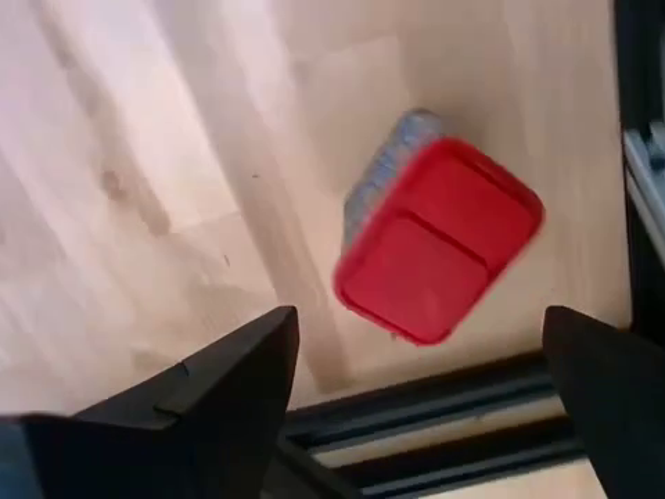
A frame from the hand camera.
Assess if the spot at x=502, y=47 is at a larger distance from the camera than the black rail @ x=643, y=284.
No

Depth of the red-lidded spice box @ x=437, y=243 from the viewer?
Around 13.8cm

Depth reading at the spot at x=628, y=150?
Around 19.8cm

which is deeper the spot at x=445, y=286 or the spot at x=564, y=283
The spot at x=564, y=283

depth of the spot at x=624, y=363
Around 7.2cm

